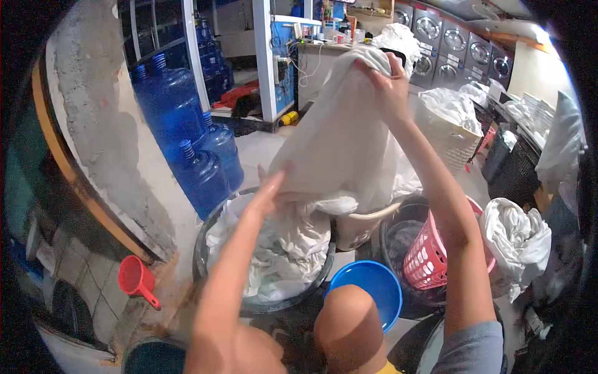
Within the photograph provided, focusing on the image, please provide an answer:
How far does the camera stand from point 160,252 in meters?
0.559

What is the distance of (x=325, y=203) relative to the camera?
0.492 meters

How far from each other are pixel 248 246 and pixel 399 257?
31.16 inches

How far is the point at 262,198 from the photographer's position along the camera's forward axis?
380 millimetres

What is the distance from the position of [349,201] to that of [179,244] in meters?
0.658

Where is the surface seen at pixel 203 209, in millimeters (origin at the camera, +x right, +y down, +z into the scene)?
(-430, 69, 783)

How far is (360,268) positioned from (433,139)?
642 millimetres

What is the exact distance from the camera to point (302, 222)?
0.574 metres

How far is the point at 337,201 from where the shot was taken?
48.6cm

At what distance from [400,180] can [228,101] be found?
183.8 cm

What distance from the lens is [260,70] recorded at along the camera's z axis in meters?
1.131

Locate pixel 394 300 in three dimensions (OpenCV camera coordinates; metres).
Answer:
(0.334, 0.374, 0.539)

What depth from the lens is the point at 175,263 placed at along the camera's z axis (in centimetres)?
63.1

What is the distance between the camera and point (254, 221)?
14.14 inches

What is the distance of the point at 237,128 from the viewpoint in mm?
1541

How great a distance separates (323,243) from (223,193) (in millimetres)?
512

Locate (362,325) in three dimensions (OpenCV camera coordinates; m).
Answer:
(0.117, 0.243, 0.279)

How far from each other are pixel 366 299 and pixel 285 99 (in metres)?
1.552
